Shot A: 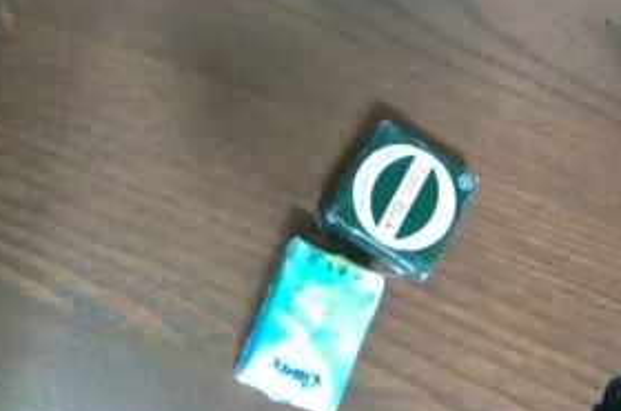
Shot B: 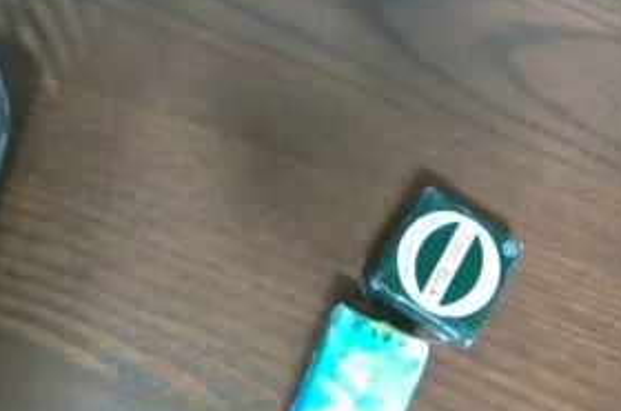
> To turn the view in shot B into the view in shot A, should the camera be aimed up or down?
Down
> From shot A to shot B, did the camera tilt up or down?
Up
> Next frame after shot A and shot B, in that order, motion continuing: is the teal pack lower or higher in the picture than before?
Lower
